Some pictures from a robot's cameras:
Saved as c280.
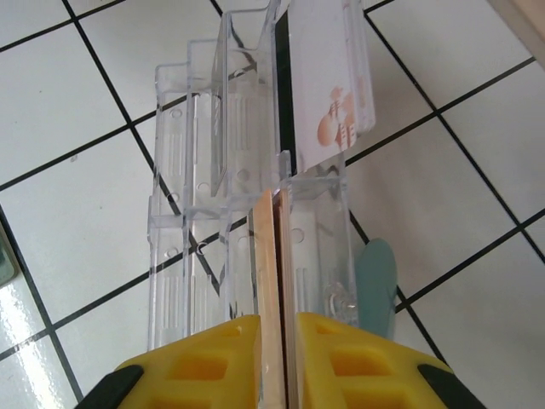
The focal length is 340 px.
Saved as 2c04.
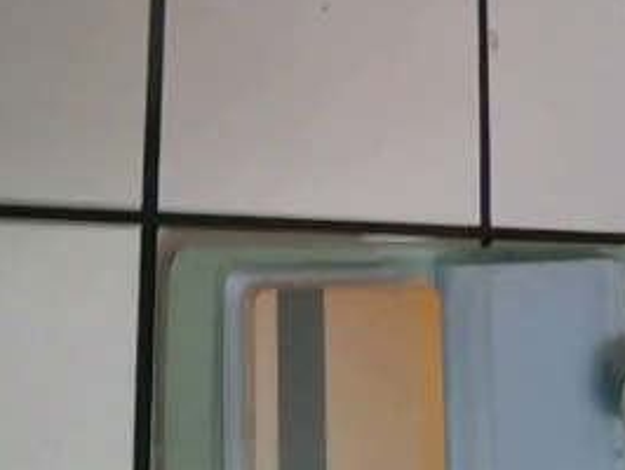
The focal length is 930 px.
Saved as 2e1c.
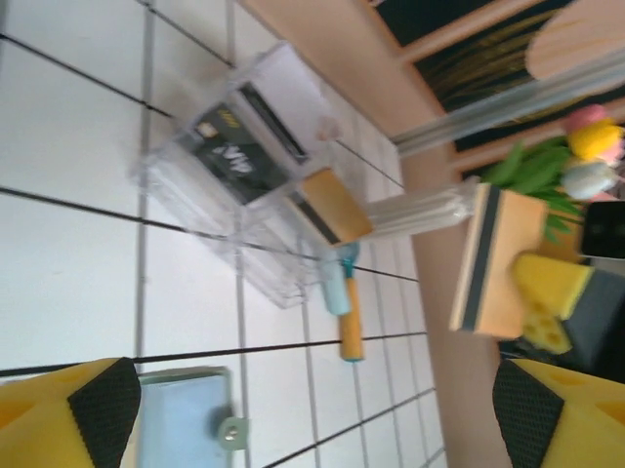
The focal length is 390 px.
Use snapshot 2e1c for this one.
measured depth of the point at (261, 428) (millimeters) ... 338
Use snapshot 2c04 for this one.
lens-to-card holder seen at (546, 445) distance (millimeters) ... 253
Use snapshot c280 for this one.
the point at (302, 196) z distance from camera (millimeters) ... 145
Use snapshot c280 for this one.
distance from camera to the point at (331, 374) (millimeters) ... 61
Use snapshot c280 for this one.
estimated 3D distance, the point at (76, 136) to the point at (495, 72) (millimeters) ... 315
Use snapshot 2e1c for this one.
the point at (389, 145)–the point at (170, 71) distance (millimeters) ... 542
